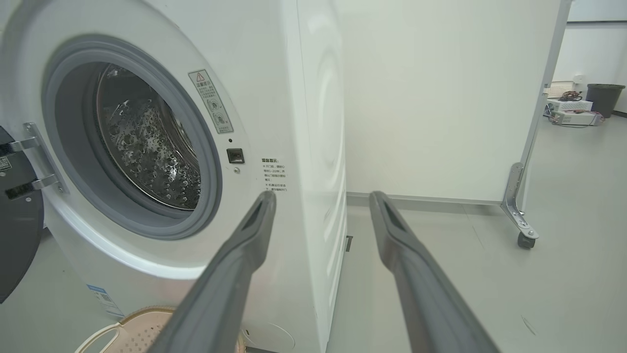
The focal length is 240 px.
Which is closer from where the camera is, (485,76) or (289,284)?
(289,284)

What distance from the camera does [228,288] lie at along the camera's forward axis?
6.6cm

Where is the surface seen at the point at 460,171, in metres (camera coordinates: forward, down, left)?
(0.834, -0.076, -0.533)

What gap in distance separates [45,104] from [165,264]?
1.058ft

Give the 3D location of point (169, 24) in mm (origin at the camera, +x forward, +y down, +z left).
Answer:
(262, -188, 156)

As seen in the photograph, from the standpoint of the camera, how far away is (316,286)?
395mm

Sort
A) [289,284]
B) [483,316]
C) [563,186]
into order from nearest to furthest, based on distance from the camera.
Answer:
[289,284]
[483,316]
[563,186]

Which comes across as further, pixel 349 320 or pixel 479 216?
pixel 479 216

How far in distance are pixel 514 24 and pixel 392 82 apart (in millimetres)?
345

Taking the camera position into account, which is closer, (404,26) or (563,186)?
(404,26)

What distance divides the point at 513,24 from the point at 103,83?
0.98 metres

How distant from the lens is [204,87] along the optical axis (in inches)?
11.41

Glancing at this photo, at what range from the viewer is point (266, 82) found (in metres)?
0.26

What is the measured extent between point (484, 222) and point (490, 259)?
0.654 ft

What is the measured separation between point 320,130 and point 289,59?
0.14 metres

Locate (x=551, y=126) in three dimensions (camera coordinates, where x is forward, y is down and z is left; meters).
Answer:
(2.255, -0.661, -2.400)

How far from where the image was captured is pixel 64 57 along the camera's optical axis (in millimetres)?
310

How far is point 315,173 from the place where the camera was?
0.36 meters

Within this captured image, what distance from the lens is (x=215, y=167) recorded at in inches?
13.17

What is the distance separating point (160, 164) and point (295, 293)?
41.2 centimetres

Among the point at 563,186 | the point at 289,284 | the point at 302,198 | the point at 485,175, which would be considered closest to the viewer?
the point at 302,198

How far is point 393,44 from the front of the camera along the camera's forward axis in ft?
2.36

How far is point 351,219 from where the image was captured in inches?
37.20
